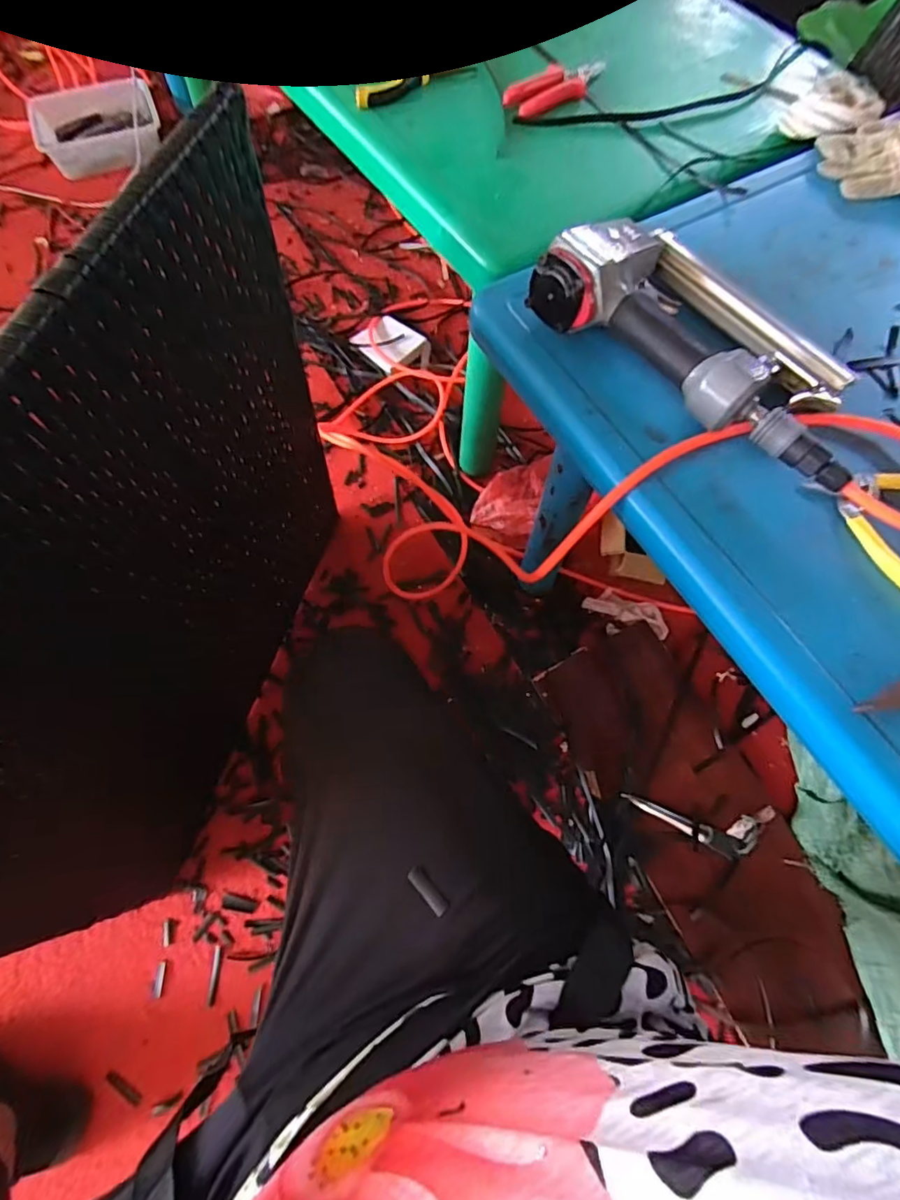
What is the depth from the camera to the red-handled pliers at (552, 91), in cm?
62.5
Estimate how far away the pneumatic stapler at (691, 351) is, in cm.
44.3
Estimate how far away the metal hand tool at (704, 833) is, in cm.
77.6
